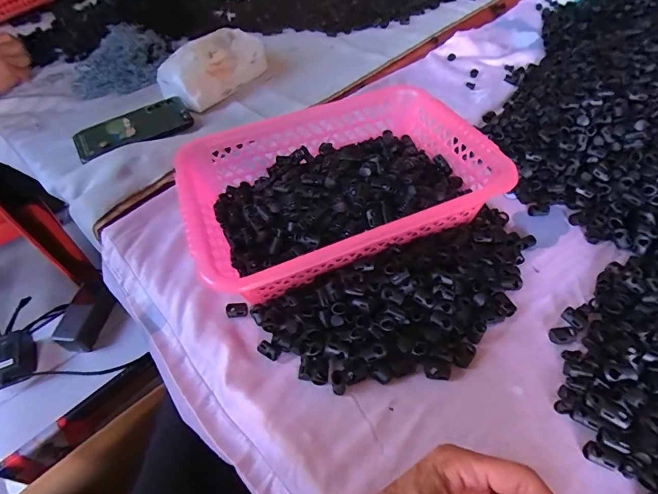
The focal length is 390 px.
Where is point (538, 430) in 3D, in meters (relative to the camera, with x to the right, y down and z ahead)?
(0.155, 0.136, 0.287)

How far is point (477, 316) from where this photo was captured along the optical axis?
339 mm

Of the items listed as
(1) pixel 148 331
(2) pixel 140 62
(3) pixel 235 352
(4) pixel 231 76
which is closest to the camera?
(3) pixel 235 352

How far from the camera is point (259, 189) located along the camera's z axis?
425mm

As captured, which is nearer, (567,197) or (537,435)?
(537,435)

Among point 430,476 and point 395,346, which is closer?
point 430,476

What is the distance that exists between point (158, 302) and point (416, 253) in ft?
0.86

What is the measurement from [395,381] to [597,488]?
14.8 cm

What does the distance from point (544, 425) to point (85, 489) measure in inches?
29.52

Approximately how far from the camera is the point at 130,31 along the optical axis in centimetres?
68.3

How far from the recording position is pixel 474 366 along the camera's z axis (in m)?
0.32

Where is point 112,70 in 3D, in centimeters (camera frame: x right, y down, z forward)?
(-38.2, -31.1, 68.5)

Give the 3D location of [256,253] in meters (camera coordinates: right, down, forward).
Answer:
(-0.068, 0.006, 0.364)

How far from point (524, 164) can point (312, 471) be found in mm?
406

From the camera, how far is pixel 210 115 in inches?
23.33

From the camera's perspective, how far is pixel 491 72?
2.091 feet

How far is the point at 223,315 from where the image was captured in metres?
0.37

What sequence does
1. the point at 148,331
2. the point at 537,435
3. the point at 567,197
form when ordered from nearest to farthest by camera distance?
1. the point at 537,435
2. the point at 148,331
3. the point at 567,197

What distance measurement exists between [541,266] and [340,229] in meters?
0.20

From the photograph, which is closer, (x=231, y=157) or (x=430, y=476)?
(x=430, y=476)

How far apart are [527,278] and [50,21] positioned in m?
1.01

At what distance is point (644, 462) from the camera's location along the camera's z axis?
260 millimetres

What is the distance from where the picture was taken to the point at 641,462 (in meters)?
0.26
